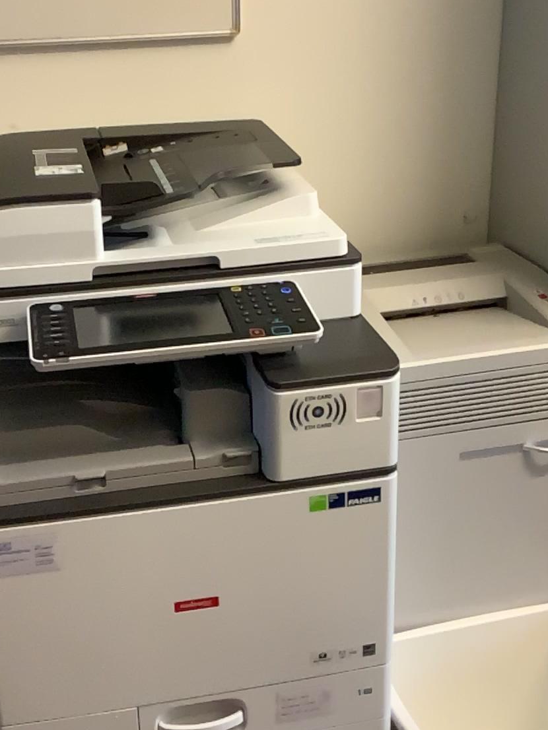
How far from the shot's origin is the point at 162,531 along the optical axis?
1.41 m

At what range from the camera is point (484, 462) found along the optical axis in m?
1.78

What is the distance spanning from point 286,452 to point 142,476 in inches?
7.6

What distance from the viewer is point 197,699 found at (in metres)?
1.54

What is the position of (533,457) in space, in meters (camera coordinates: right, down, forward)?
(0.43, 0.15, 1.80)

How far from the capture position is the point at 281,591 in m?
1.49

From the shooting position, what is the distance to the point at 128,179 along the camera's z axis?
152 centimetres

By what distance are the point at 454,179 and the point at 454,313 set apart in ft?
1.25

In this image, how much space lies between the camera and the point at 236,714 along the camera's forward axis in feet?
5.18

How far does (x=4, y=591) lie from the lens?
1394 millimetres

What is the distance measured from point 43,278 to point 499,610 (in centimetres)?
103

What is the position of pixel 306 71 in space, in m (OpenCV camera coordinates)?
(0.06, -0.54, 1.92)

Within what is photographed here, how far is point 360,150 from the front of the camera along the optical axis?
6.59 feet

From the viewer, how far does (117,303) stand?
143 centimetres

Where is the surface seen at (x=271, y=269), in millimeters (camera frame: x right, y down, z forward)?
(-3, -134, 1466)
